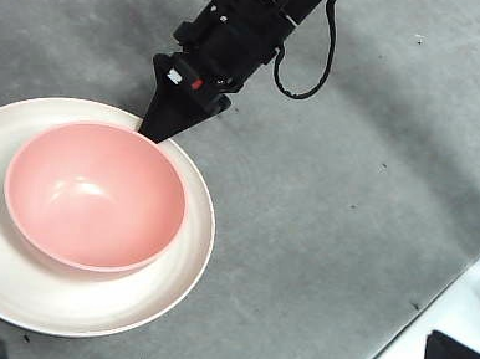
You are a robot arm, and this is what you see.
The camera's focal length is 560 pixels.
Which direction must the red bowl seen at (95, 195) be moved, horizontally, to be centred in the photograph? right
After the gripper moves 200 millimeters in its pointing direction, are the fingertips beyond the point level with the red bowl seen at (95, 195)? Reply YES or NO. NO
